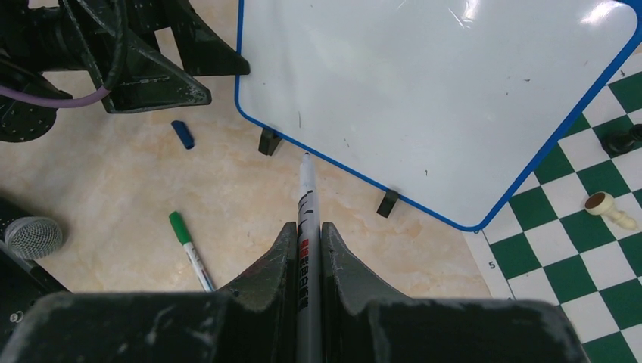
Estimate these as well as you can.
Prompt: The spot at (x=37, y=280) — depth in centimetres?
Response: 40.3

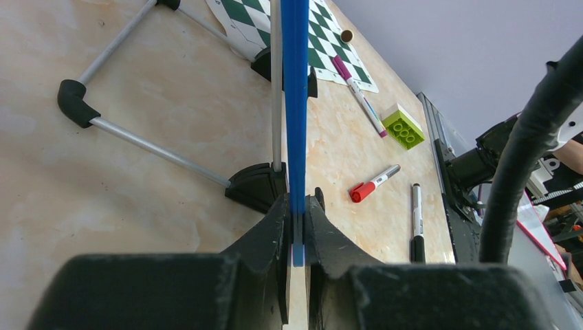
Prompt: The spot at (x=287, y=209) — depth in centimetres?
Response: 12.0

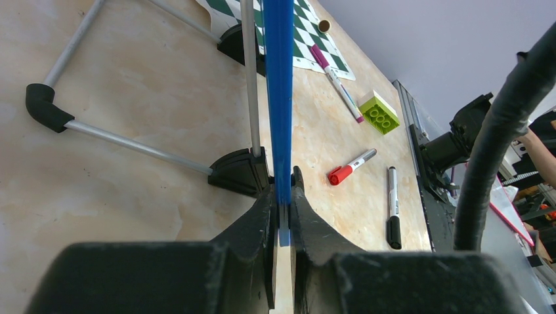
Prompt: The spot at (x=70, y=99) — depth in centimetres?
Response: 15.5

